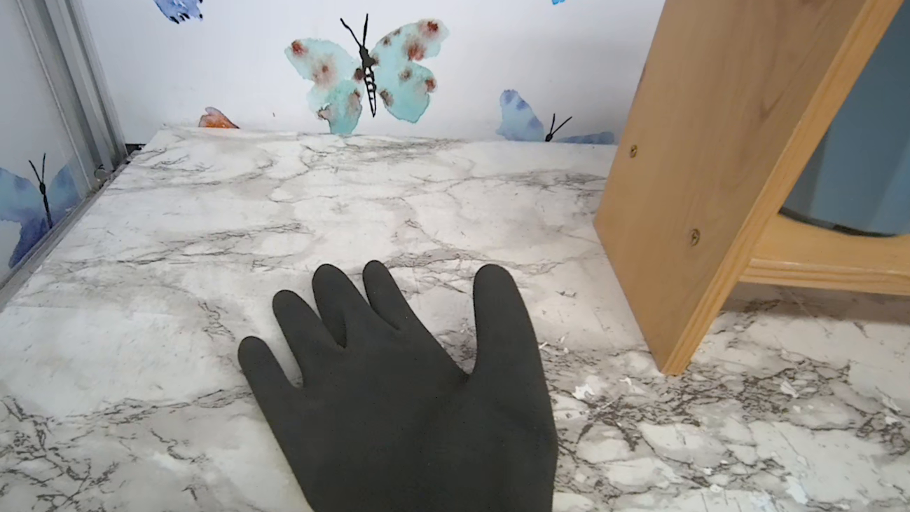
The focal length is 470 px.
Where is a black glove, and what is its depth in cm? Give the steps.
Pixel: (421, 449)
Endpoints: (293, 470), (539, 354)
Span in the image = sqrt((539 - 293)^2 + (470 - 354)^2) = 272 px
True span ≈ 11.8 cm
Distance = focal length * true span / span in the image = 470 * 11.8 / 272 = 20.4 cm
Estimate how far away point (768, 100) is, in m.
0.198
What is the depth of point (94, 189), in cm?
46.7
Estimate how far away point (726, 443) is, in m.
0.240
